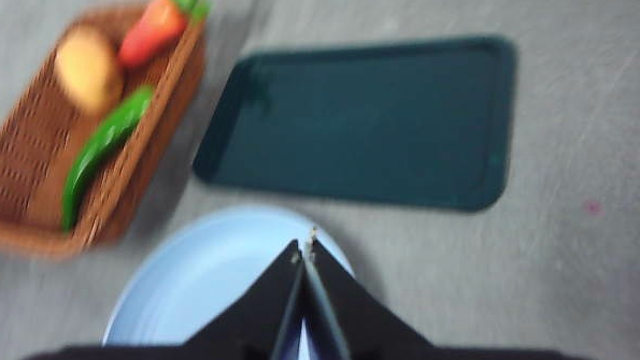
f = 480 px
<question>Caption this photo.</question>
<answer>A robot gripper hovers over a table with several kitchen items on it.</answer>
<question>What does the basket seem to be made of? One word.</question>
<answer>Wicker</answer>
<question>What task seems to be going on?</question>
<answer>The gripper seems to be getting ready to move items around on the table.</answer>
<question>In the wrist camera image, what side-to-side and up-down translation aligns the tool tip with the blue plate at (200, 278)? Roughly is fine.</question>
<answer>8 centimeters left, then 16 centimeters down</answer>
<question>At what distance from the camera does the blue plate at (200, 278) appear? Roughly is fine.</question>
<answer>39 centimeters</answer>
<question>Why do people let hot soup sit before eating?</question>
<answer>So it doesn't burn their mouth</answer>
